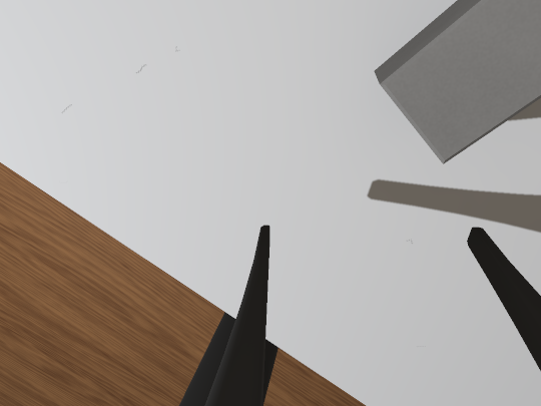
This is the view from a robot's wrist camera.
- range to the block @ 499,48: 3.4 inches
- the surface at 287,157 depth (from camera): 6.1 inches
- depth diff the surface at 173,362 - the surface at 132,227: 38.4 inches
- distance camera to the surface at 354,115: 5.6 inches
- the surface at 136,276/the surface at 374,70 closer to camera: The surface at 374,70
